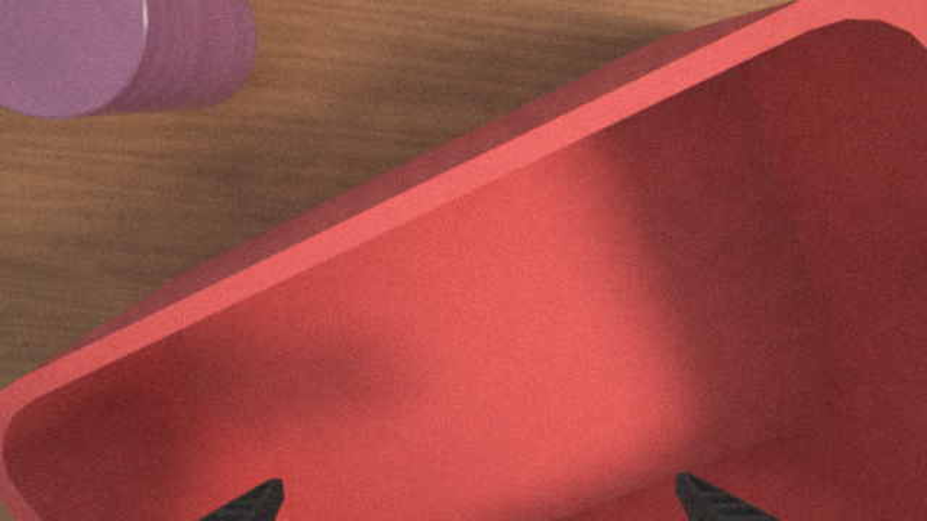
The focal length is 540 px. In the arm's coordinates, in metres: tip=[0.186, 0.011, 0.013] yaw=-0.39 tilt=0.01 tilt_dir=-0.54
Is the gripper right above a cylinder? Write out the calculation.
Cylinder: pixel (122, 55)
Going straight down, the gripper lands at: (473, 346)
Offset right in the image: about -0.082 m
Offset up in the image: about 0.112 m
Image right, in the arm's axes = (cos(yaw), sin(yaw)) = (cos(-0.39), sin(-0.39)) = (0.925, -0.380)
Image up, in the arm's axes = (-sin(yaw), cos(yaw)) = (0.380, 0.925)
Move = offset right * image right + offset up * image up = -0.082 * (0.925, -0.380) + 0.112 * (0.380, 0.925) = (-0.033, 0.135) m
Goal = tip + move = (0.186, 0.011) + (-0.033, 0.135) = (0.153, 0.146) m
Distance to move = sqrt((-0.033)^2 + 0.135^2) = 0.139 m
Lined up (within 0.02 m)? 0.139 >= 0.02, so no
